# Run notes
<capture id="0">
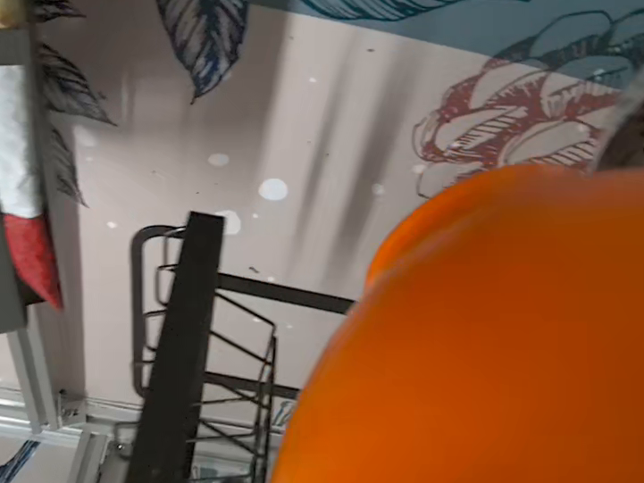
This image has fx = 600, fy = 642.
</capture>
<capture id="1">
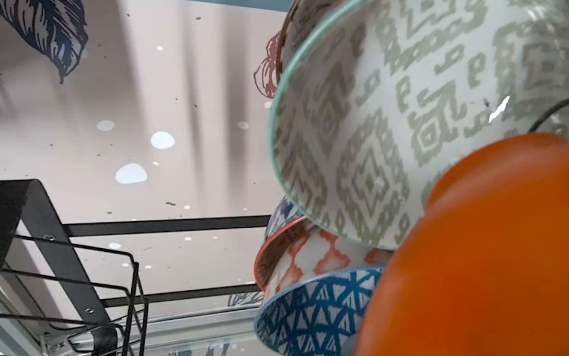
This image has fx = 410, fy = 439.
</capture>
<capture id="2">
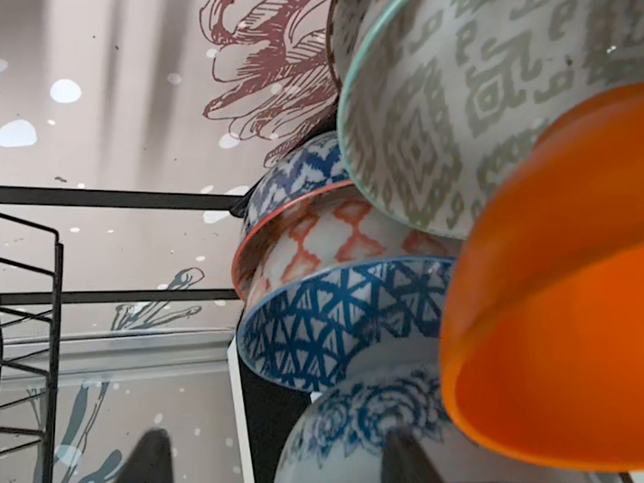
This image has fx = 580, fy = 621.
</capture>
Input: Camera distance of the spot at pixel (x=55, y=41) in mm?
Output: ~378mm.
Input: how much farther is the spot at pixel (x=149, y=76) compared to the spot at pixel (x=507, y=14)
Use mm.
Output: ~231mm.
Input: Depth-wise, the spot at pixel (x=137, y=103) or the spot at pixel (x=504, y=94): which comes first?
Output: The spot at pixel (x=504, y=94).
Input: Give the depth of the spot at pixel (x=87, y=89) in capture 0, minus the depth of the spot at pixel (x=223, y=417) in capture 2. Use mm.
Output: -357mm.
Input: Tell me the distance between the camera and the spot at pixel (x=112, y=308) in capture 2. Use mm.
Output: ~687mm.
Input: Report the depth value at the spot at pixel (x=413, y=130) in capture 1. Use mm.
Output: ~165mm.
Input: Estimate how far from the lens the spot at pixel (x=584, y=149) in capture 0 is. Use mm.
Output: ~430mm.
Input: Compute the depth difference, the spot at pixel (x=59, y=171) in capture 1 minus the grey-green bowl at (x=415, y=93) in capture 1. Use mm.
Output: ~323mm.
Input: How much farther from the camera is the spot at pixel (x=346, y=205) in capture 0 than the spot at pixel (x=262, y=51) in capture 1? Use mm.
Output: 121mm.
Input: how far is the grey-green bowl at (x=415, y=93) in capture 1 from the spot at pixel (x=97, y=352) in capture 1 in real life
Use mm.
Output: ~359mm.
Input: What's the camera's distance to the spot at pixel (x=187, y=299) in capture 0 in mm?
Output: ~247mm.
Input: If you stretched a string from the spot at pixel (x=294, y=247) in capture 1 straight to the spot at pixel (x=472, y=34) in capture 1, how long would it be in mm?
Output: ~127mm.
